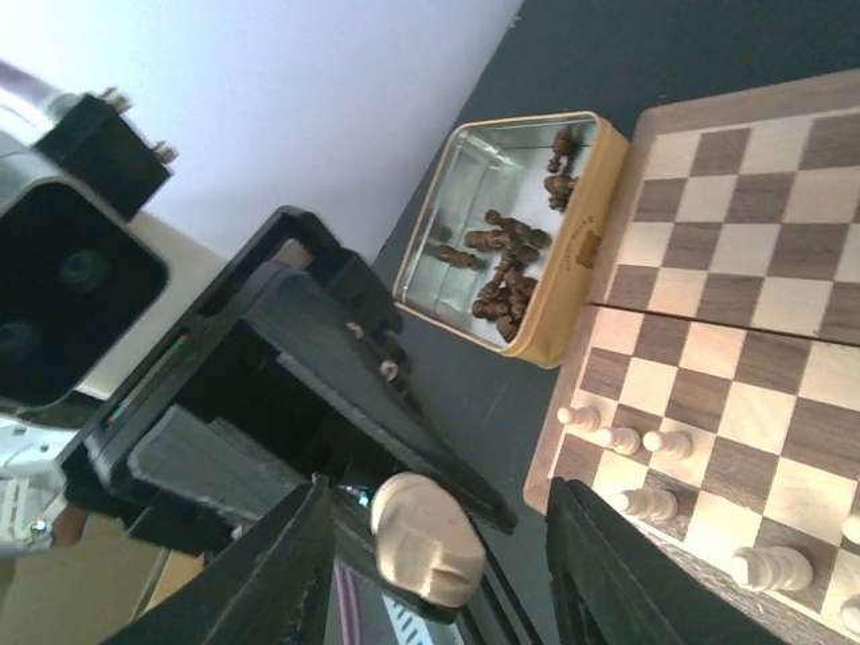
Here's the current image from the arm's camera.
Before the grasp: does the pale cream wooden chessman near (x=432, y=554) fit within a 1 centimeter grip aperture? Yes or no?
no

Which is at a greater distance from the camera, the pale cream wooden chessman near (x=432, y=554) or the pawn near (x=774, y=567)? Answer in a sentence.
The pawn is farther.

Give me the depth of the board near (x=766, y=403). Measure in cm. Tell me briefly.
Close to 25.9 centimeters.

